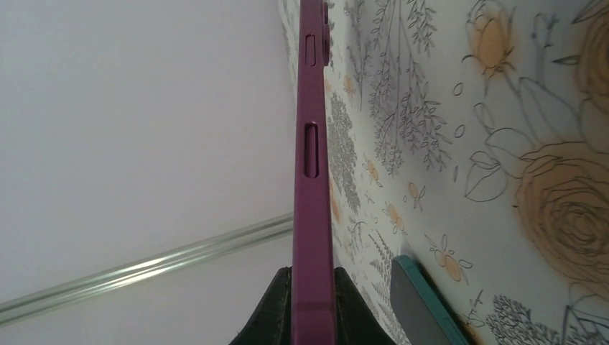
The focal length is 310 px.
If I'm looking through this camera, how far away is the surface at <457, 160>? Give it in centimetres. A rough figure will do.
12 centimeters.

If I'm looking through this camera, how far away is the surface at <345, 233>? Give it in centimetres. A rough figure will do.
37 centimeters.

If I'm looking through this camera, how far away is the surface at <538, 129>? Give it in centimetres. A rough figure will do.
8 centimeters.

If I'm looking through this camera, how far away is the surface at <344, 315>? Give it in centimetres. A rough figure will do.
6 centimeters.

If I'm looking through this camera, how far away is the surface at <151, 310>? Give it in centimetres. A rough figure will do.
52 centimeters.

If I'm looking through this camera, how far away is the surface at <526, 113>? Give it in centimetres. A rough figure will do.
8 centimeters.

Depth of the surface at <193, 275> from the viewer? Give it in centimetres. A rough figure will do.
Depth: 56 centimeters.

